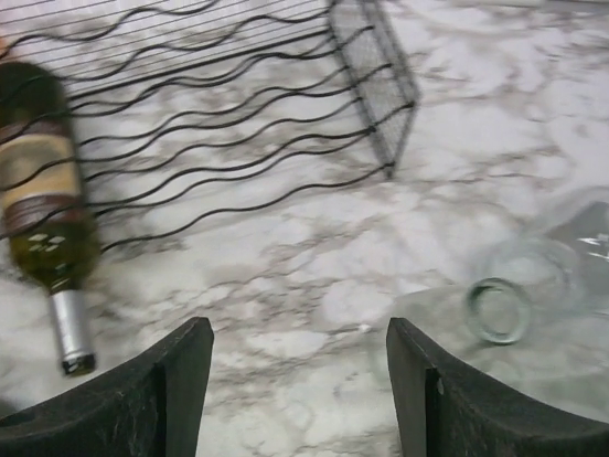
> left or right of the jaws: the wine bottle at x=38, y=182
Left
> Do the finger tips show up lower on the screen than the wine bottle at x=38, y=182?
Yes
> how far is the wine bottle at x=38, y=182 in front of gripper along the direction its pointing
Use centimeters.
Approximately 23.1 centimetres
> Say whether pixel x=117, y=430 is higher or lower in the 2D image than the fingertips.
Lower
